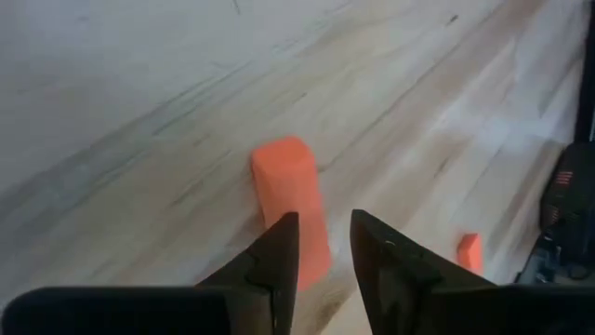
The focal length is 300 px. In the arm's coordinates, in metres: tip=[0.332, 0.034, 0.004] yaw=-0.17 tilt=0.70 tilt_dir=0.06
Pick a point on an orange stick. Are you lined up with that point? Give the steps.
Orange stick: pixel (290, 207)
Where the gripper would land if it went straight down: (308, 215)
Gap right in the picture ≈ -0.009 m
Gap up in the picture ≈ 0.006 m
Picture right, in the arm's axes = (cos(yaw), sin(yaw)) = (cos(-0.17), sin(-0.17)) = (0.986, -0.169)
Picture up, in the arm's axes = (-sin(yaw), cos(yaw)) = (0.169, 0.986)
Move = gap right × picture right + gap up × picture up = -0.009 × (0.986, -0.169) + 0.006 × (0.169, 0.986) = (-0.008, 0.007) m
Goal = tip + move = (0.332, 0.034) + (-0.008, 0.007) = (0.324, 0.041) m
Distance to move = √((-0.008)² + 0.007²) = 0.011 m
Lined up (within 0.02 m)? 0.011 < 0.02, so yes
